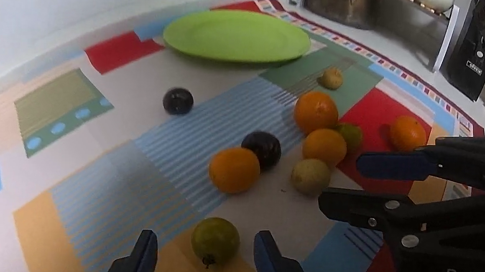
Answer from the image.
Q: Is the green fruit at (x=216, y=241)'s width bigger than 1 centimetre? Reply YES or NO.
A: YES
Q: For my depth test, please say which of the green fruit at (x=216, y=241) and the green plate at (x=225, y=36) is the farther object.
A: Probably the green plate.
